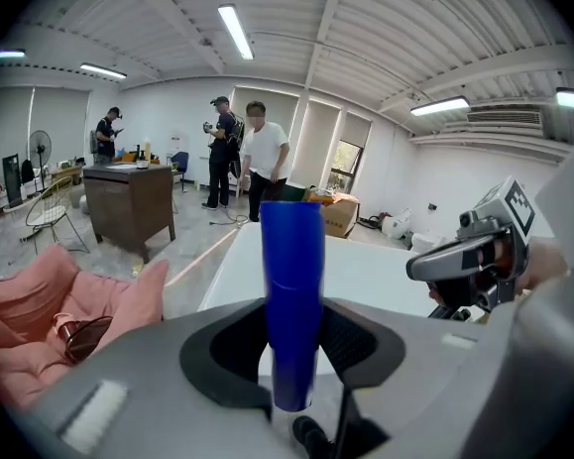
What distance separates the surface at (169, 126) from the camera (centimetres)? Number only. 264.2
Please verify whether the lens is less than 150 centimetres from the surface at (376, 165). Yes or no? no
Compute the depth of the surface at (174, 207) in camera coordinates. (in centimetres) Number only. 200.1
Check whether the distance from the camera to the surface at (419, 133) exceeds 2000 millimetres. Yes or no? yes
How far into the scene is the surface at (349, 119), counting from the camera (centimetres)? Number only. 298.0
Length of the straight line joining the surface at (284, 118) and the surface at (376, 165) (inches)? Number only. 101.2
